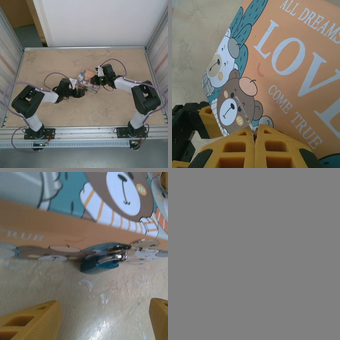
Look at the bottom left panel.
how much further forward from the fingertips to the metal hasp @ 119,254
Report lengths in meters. 0.015 m.
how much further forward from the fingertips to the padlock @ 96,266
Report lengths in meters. 0.021 m.
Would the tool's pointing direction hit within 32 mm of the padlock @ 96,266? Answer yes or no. Yes.
